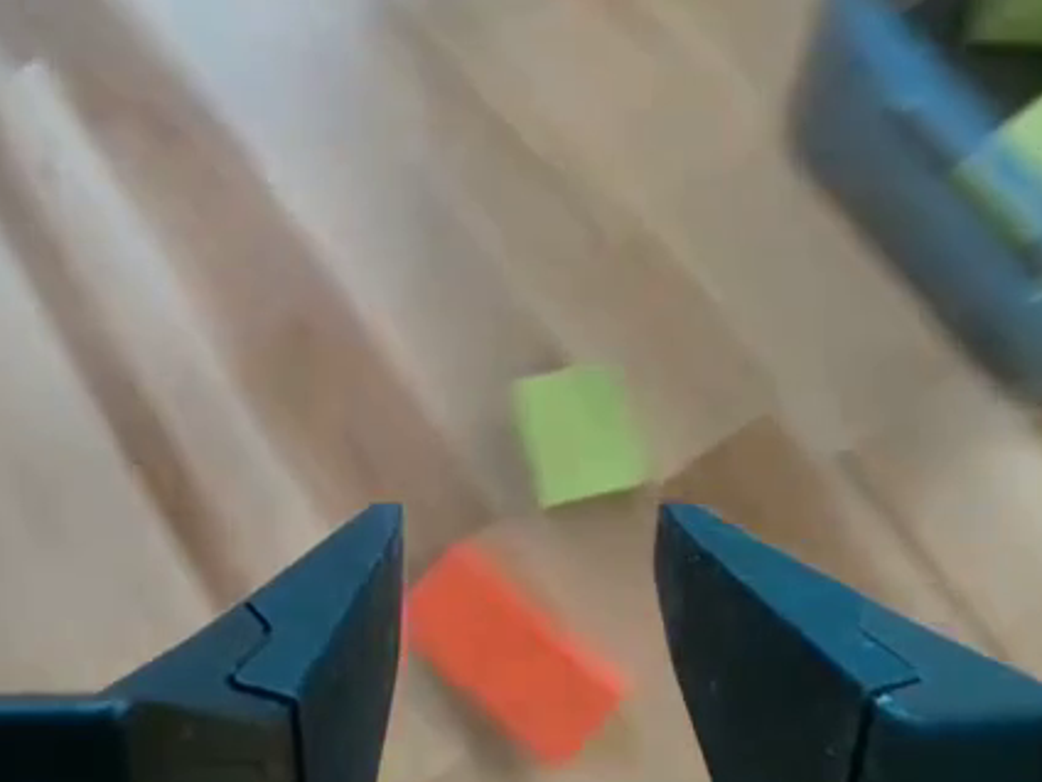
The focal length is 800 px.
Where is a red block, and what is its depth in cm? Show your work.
Pixel: (507, 655)
Edges: (423, 576), (598, 735)
Size in pixels = sqrt((598 - 423)^2 + (735 - 576)^2) = 236 px
True size ≈ 6.2 cm
Depth = focal length * true size / size in pixels = 800 * 6.2 / 236 = 21.0 cm
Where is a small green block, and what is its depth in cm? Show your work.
Pixel: (578, 431)
Edges: (563, 371), (596, 494)
Size in pixels = sqrt((596 - 563)^2 + (494 - 371)^2) = 127 px
True size ≈ 3.5 cm
Depth = focal length * true size / size in pixels = 800 * 3.5 / 127 = 22.0 cm
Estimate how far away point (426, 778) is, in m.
0.221
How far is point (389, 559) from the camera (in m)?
0.090
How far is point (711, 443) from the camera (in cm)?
22.6
